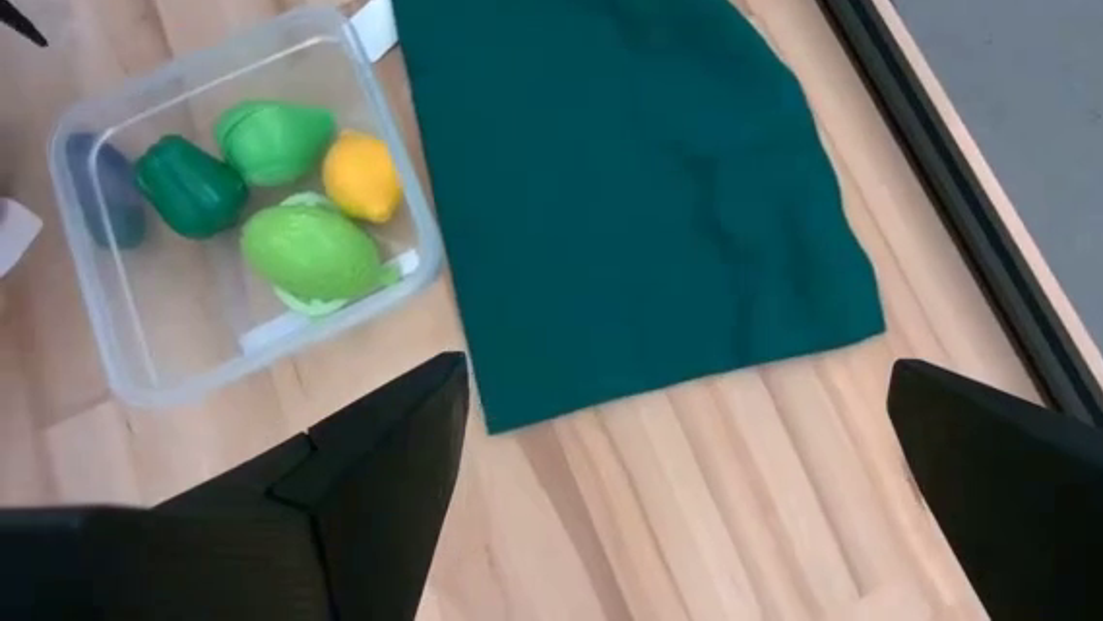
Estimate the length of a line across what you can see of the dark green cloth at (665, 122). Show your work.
True size: about 22.2 cm
Edges: (432, 178), (798, 91)
Size in the image = sqrt((798 - 432)^2 + (178 - 91)^2) = 376 px
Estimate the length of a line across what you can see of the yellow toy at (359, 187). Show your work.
True size: about 4.3 cm
Edges: (351, 214), (376, 138)
Size in the image = sqrt((376 - 351)^2 + (214 - 138)^2) = 80 px
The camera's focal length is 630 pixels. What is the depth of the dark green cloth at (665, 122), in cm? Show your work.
Distance from the camera = focal length * true size / size in the image = 630 * 22.2 / 376 = 37.2 cm
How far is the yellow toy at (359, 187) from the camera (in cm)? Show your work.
Distance from the camera = focal length * true size / size in the image = 630 * 4.3 / 80 = 33.9 cm
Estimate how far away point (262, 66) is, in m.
0.399
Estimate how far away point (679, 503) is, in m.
0.339
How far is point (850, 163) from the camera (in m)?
0.369
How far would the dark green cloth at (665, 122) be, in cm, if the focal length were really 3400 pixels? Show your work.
Distance from the camera = focal length * true size / size in the image = 3400 * 22.2 / 376 = 200.7 cm
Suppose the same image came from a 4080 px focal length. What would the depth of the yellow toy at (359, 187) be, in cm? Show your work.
Distance from the camera = focal length * true size / size in the image = 4080 * 4.3 / 80 = 219.3 cm
